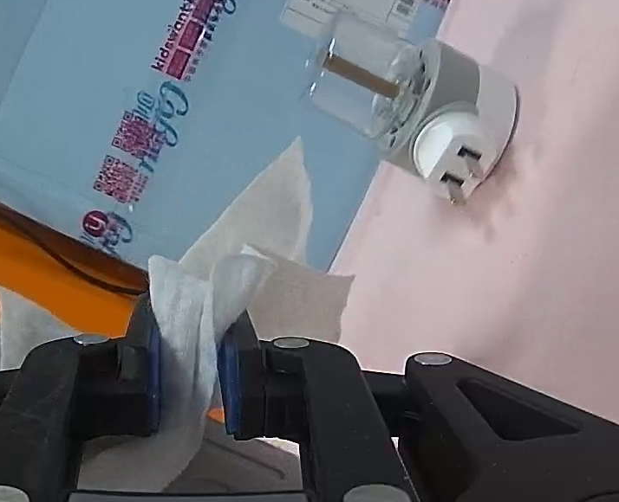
**From the camera, how far is point [184, 48]? I need it in cm. Reply in plain English.**
Close to 37.1 cm.

**How far do you reckon point [81, 23] is from point [262, 137]? I need it in cm. Reply in plain English.**
Approximately 13.2 cm.

**Find the real distance, not the image one, between point [370, 277] and point [184, 48]. I need it in cm. Reply in plain English.**
That's roughly 17.5 cm.

**Between point [357, 437] and point [430, 210], which is at greater depth? Reply in plain English.**
It would be point [430, 210].

**What distance separates point [111, 35] from point [430, 210]? I need it in cm. Reply in plain English.**
Roughly 21.6 cm in a straight line.

**Compute the depth of point [262, 137] in camera coordinates. I need it in cm. Reply in plain English.**
I'd say 39.2 cm.

